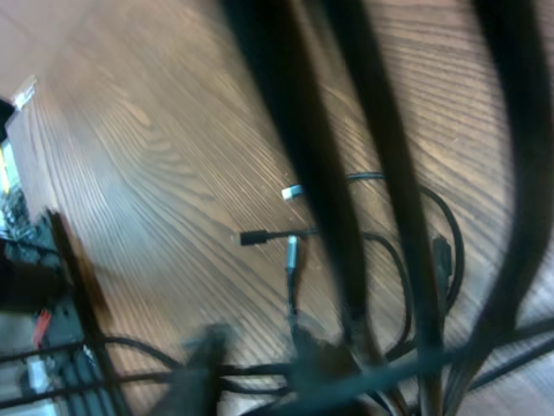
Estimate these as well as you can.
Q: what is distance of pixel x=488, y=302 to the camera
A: About 243 millimetres
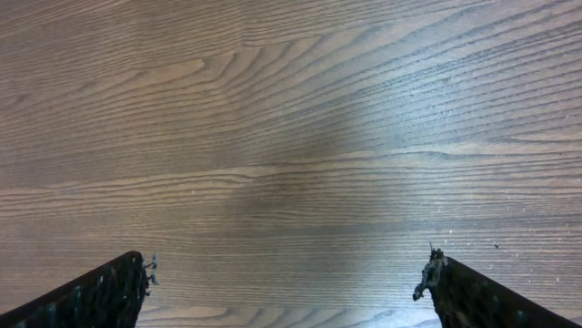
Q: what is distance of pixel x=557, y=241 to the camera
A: About 263 millimetres
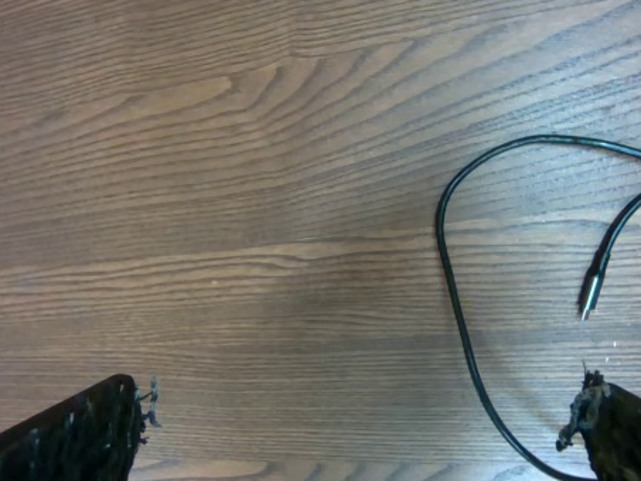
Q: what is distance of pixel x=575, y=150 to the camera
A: About 263 millimetres
